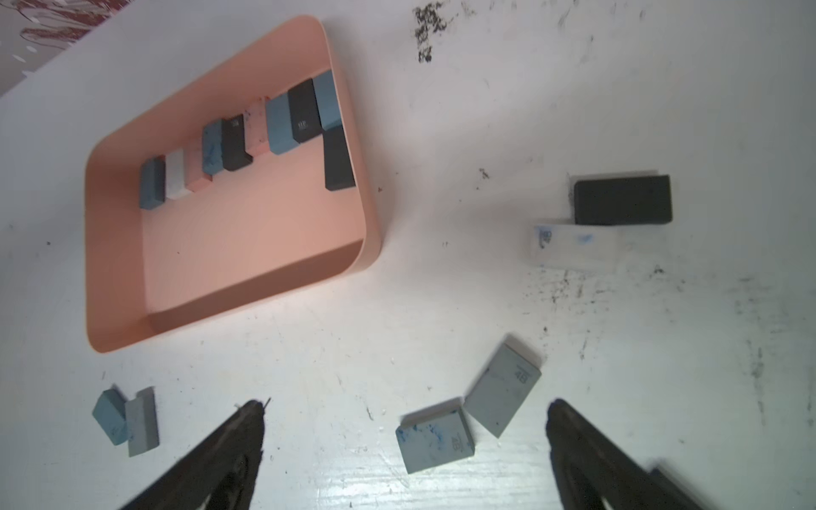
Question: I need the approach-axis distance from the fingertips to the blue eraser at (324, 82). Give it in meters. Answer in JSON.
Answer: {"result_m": 0.20}

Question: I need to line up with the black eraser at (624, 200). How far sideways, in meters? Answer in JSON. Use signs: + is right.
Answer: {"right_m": 0.12}

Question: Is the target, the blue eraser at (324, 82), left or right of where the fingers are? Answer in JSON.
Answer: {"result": "left"}

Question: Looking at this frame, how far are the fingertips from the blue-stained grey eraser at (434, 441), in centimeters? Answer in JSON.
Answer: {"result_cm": 10}

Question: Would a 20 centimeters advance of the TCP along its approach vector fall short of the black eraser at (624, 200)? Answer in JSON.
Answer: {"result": false}

